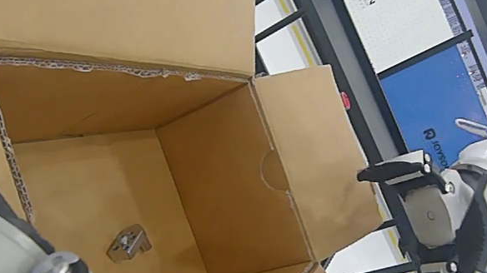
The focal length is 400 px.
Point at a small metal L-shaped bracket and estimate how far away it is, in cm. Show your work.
Pixel: (129, 243)
Opposite edges: (106, 255), (147, 233)
Size in pixels = √((147 - 106)² + (255 - 233)²) = 47 px
Real size ≈ 4.8 cm
Distance = focal length × real size / size in pixels = 400 × 4.8 / 47 = 40.9 cm
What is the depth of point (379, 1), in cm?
275.1
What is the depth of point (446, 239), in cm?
35.9
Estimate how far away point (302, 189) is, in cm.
47.7
